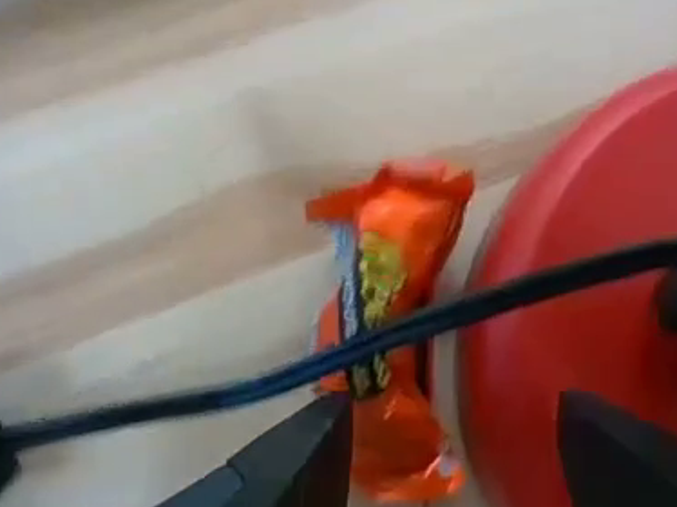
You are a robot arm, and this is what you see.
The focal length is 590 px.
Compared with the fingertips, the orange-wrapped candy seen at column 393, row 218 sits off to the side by 1.4 cm left.
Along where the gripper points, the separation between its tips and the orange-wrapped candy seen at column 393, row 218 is 2.4 cm.
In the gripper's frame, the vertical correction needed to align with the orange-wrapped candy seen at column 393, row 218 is 3.3 cm up.
